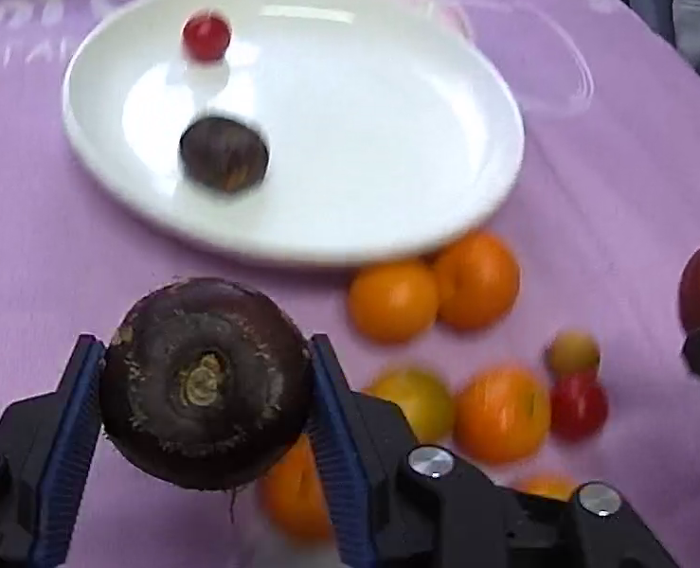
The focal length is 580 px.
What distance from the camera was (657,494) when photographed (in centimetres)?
24.8

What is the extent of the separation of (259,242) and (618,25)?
0.457 meters

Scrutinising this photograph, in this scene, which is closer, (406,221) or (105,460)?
(105,460)

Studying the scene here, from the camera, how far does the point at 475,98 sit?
0.344 m

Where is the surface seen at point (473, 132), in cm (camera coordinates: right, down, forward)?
(7.6, -8.7, 33.6)

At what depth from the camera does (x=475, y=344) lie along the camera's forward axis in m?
0.273

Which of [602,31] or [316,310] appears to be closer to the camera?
[316,310]

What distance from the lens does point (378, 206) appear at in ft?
0.977

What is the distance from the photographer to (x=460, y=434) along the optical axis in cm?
22.9

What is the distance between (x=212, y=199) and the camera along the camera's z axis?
275mm

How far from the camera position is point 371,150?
32.3 cm

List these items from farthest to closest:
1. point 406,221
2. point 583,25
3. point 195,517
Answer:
point 583,25, point 406,221, point 195,517

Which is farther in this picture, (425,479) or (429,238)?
(429,238)

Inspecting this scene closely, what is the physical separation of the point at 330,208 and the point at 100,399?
199mm

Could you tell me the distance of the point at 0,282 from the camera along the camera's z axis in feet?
0.756

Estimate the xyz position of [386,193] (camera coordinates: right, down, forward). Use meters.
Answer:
(0.020, -0.047, 0.305)

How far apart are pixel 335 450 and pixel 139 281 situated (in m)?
0.183

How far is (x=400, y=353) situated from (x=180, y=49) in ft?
0.759

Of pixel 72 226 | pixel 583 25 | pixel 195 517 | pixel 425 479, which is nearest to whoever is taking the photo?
pixel 425 479

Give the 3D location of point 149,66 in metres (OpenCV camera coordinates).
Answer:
(-0.119, -0.132, 0.319)

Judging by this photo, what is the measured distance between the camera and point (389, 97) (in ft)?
1.156

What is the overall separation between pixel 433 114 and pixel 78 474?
0.312 metres

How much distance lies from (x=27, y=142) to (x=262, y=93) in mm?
142
